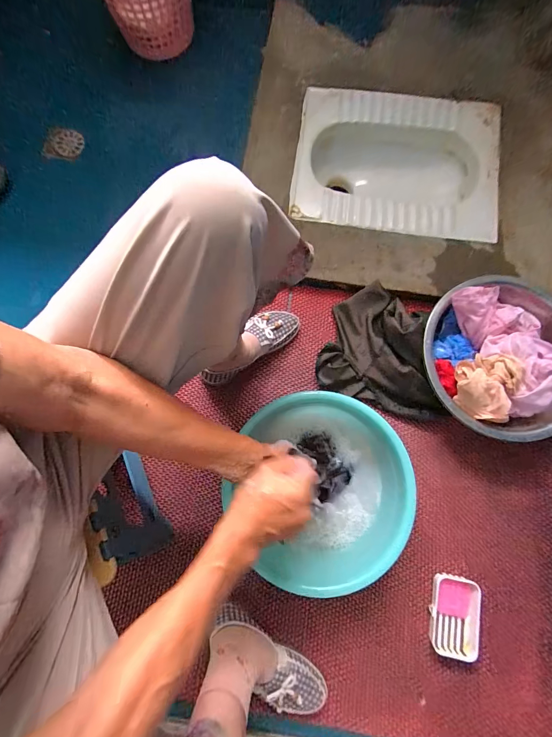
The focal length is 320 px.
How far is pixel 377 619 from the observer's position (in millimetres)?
621

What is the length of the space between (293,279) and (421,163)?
653 millimetres

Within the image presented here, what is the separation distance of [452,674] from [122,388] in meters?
0.744

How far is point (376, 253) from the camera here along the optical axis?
2.405 ft

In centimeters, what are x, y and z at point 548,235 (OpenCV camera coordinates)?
(66.6, -32.5, 79.3)

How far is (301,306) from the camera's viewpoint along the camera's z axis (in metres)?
0.757

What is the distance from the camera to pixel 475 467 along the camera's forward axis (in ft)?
2.226

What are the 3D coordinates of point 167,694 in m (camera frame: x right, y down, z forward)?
(-0.091, 0.273, 0.271)

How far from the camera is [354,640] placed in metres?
0.616

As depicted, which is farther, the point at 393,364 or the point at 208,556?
the point at 393,364

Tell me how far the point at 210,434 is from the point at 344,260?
0.543 meters

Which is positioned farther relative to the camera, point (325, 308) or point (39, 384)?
point (325, 308)

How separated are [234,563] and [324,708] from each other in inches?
19.45

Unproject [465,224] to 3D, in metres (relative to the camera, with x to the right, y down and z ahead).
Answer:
(0.431, -0.328, 0.738)

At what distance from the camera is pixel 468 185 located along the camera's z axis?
788 millimetres

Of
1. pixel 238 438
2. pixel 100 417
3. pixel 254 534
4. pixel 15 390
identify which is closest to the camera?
pixel 15 390

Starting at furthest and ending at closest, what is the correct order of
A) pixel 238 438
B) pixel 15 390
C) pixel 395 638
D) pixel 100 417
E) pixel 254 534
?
1. pixel 395 638
2. pixel 238 438
3. pixel 254 534
4. pixel 100 417
5. pixel 15 390

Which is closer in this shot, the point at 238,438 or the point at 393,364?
the point at 238,438

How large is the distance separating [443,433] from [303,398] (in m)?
0.330

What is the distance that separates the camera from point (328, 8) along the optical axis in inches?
28.41

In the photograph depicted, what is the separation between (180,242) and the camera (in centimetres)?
28.6

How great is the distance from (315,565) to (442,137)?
39.08 inches

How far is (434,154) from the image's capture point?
81.2cm
